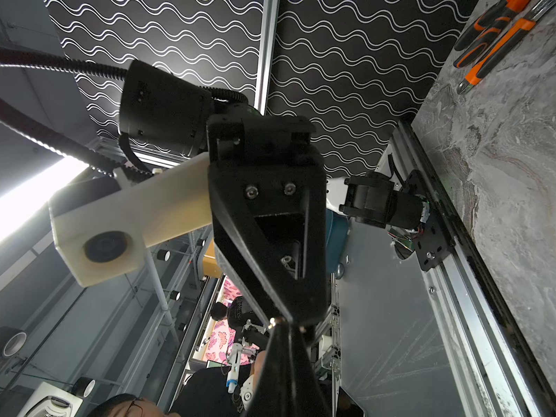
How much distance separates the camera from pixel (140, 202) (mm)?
130 mm
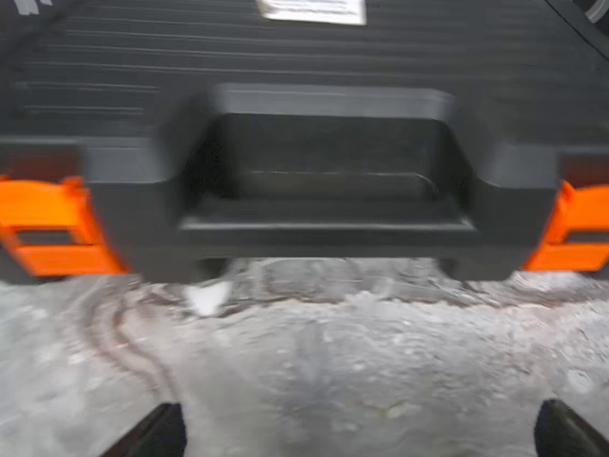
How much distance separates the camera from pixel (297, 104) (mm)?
169 mm
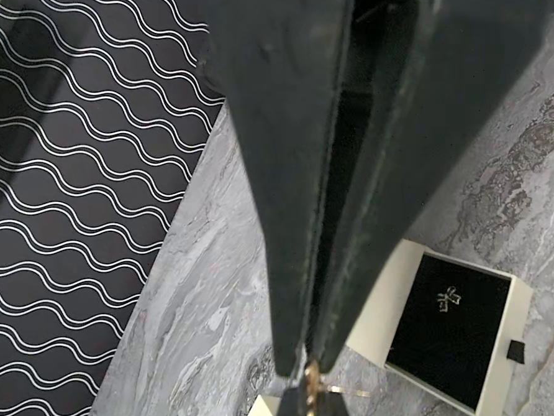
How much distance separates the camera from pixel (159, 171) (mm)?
679 mm
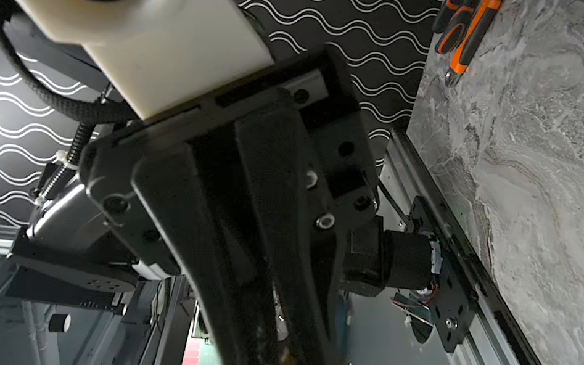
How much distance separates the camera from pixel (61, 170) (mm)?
361 mm
